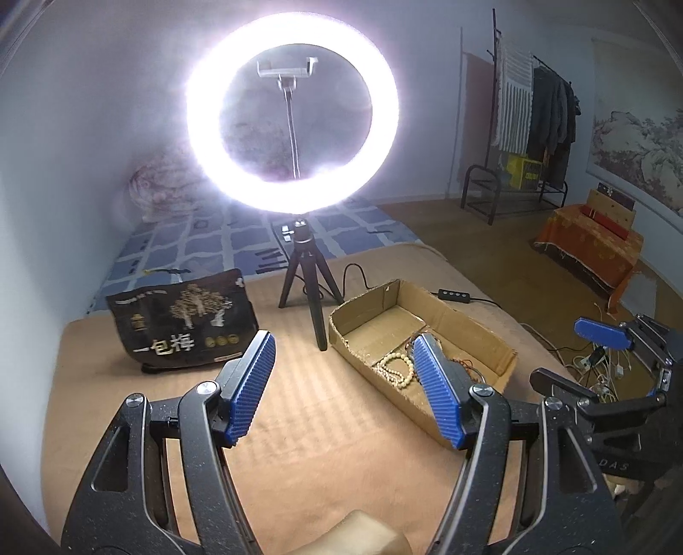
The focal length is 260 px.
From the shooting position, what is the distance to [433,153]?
5.984ft

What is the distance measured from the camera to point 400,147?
67.38 inches

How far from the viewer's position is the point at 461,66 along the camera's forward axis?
145.1 cm

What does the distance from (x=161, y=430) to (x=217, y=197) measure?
3.549 feet

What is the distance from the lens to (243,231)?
0.80m

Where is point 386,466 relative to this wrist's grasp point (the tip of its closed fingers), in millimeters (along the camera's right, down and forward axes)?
(54, 202, 118)

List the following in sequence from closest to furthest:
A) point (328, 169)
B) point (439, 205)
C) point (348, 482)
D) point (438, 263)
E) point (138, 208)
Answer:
point (348, 482) → point (328, 169) → point (438, 263) → point (138, 208) → point (439, 205)

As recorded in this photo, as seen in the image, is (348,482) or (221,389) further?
(348,482)

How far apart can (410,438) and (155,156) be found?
44.72 inches

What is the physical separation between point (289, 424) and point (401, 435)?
0.15m

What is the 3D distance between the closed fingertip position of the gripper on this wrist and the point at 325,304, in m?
0.38

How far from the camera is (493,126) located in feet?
4.71

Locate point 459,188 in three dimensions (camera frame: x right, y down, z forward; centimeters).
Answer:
(103.0, -71.7, 208.7)

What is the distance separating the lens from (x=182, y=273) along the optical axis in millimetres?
589

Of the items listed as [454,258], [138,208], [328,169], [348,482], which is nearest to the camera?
[348,482]

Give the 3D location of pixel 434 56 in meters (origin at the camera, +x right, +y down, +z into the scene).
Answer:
(0.667, -1.543, 1.355)

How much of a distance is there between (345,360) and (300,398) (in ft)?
0.32

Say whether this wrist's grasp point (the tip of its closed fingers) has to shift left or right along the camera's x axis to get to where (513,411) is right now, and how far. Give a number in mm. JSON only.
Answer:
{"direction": "right", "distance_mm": 55}

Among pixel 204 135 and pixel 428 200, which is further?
pixel 428 200

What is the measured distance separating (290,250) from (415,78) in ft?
5.29

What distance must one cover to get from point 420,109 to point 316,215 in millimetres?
1346

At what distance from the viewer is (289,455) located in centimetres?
26.1

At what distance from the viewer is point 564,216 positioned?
1.15 metres

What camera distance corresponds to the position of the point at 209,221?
86.7 cm

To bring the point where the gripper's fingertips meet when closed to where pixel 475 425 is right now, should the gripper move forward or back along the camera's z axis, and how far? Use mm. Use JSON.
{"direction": "back", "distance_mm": 70}

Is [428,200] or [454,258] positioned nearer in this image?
[454,258]

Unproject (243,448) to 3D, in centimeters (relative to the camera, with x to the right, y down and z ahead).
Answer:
(-12.7, 22.8, 26.1)
